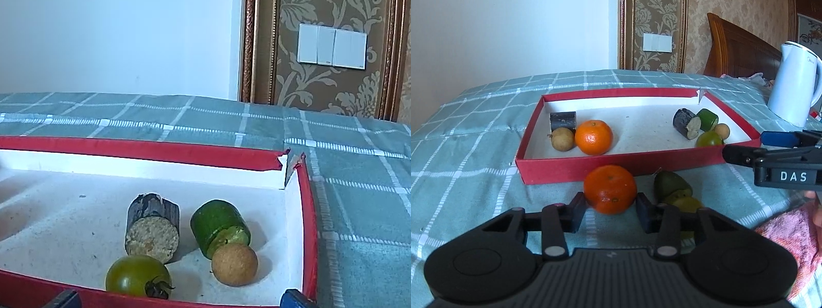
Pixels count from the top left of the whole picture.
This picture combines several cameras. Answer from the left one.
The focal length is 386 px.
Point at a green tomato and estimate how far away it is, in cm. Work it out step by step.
Pixel: (137, 275)
Opposite edges: (107, 273), (171, 279)
Apparent span = √((171 - 107)² + (279 - 273)²) = 64 px
Real span ≈ 3.3 cm
Distance from the camera = focal length · real span / apparent span = 386 · 3.3 / 64 = 19.9 cm
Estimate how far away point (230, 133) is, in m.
0.465
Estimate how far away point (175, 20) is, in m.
0.810
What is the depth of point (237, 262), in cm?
21.2
